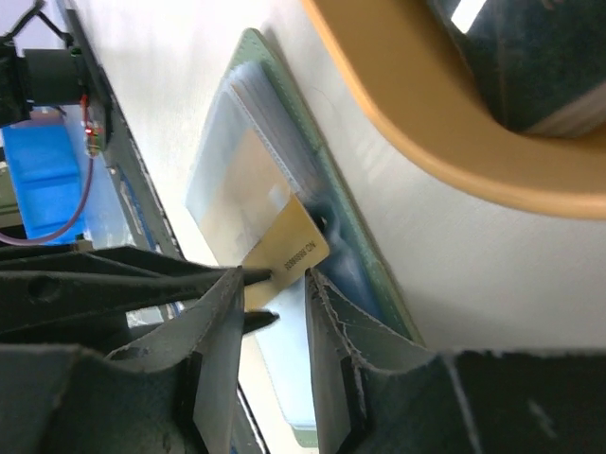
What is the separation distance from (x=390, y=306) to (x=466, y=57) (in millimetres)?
78

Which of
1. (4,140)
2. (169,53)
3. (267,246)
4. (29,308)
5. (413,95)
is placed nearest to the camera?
(413,95)

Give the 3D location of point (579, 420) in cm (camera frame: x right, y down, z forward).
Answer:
(2.1, 1.5, 3.2)

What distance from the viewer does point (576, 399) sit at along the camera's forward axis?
1.29 inches

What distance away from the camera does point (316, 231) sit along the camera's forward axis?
137mm

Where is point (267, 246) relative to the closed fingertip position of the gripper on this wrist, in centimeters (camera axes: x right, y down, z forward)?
(-0.3, -1.0, 1.4)

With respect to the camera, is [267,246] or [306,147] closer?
[306,147]

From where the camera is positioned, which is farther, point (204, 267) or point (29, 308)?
point (204, 267)

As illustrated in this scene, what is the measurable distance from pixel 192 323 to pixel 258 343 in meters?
0.139

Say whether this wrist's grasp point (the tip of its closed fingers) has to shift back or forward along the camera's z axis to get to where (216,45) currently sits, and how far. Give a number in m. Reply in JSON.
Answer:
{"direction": "forward", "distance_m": 0.046}

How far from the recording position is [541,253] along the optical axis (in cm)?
9.1

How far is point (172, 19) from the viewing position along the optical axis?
0.763ft

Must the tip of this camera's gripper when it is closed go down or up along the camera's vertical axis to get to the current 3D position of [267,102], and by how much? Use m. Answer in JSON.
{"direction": "up", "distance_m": 0.062}

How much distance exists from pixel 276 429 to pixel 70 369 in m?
0.220

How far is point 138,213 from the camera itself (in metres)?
0.399

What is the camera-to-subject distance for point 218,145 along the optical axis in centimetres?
17.0

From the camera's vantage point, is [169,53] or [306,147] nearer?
[306,147]

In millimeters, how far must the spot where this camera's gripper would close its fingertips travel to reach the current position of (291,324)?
35

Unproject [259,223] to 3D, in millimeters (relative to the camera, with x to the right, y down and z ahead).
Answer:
(-17, -1, 162)

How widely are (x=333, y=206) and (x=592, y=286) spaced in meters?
0.074

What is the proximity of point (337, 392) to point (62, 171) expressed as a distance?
2.718ft

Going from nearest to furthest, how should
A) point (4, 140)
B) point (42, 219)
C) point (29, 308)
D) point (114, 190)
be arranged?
point (29, 308) → point (114, 190) → point (4, 140) → point (42, 219)

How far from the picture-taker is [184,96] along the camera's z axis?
0.243m

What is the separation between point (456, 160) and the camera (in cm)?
5.5

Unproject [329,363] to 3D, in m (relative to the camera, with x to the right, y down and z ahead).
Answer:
(0.006, 0.030, 0.089)

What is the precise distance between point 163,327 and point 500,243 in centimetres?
7.9

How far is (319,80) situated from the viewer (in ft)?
0.453
